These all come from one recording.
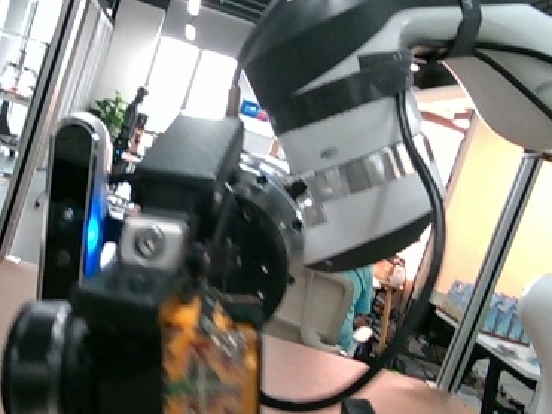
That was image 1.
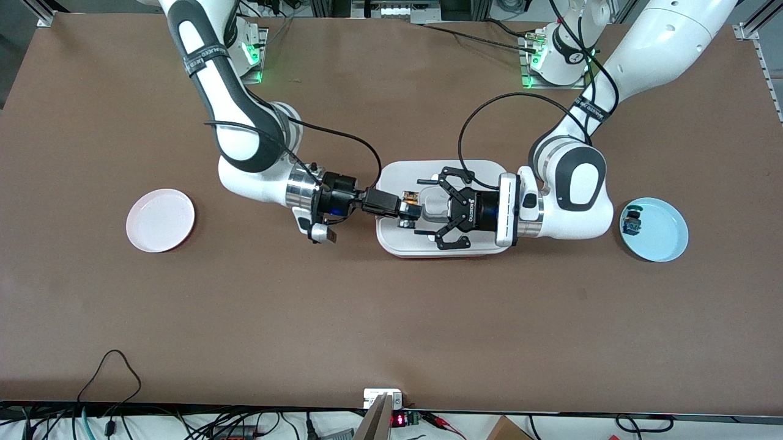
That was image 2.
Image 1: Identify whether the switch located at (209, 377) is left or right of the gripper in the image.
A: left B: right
B
